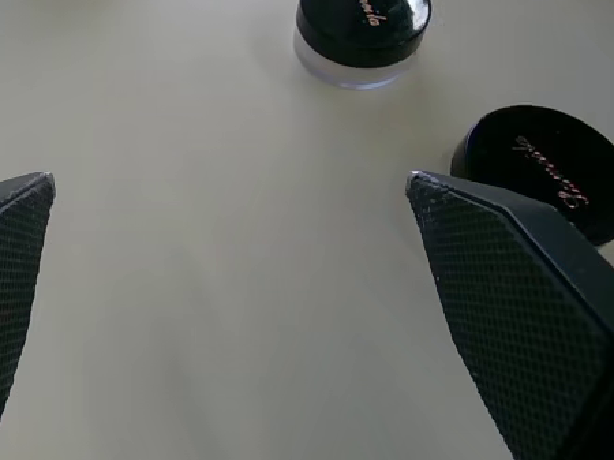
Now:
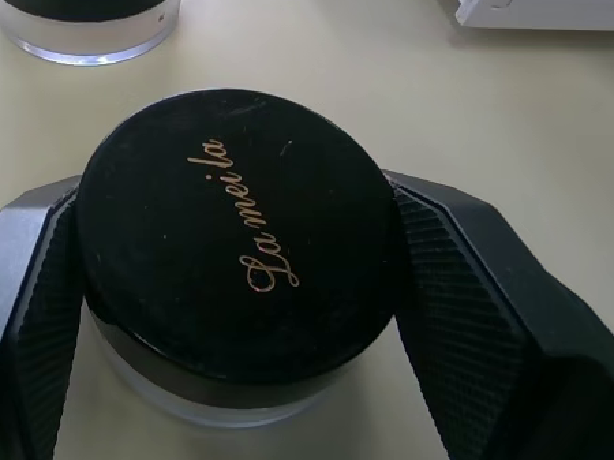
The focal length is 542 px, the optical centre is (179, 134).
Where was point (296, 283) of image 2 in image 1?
[588, 199]
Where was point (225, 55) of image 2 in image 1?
[453, 66]
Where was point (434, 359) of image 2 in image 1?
on the gripper
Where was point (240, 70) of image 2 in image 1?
[467, 75]
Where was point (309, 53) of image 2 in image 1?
[505, 55]
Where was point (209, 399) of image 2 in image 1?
on the gripper
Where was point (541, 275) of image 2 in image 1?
on the gripper
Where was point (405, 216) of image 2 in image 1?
on the gripper
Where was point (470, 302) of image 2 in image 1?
on the gripper
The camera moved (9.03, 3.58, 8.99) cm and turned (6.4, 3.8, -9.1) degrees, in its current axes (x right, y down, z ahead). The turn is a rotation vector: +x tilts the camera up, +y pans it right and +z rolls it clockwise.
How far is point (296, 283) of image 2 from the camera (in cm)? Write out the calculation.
Same point in image 1: (588, 199)
Lens distortion: too large to triangulate
Depth by eye ≈ 7.3 cm
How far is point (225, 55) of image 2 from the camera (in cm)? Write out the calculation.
Same point in image 1: (453, 66)
Lens distortion: small
Corrected for the turn = (453, 66) rotated by (-6.4, -3.8, 9.1) degrees = (411, 168)
Disparity in x = 411 − 225 = 186 px
Pixels from centre = 411 − 179 = 232 px
Depth = (focal length × move right − pixels from centre × move ahead) / disparity = (542 × 9.03 − 232 × 8.99) / 186 = (4894.26 − 2085.68) / 186 = 2808.58 / 186 = 15.1 cm
